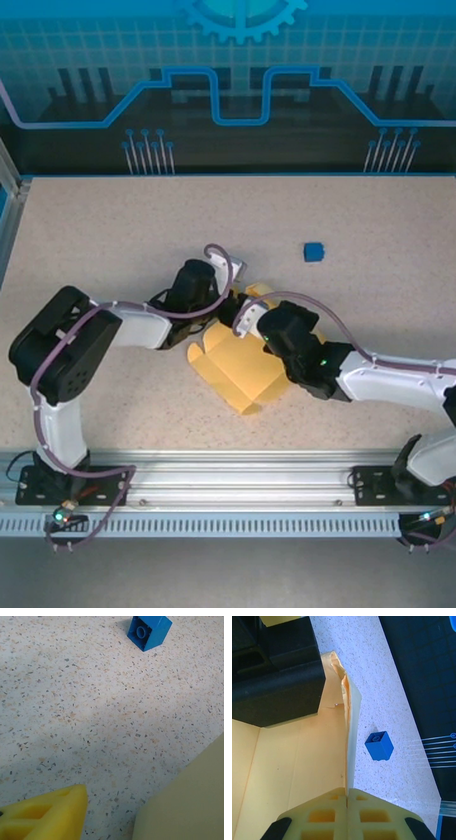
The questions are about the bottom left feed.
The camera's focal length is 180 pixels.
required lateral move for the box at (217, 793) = right
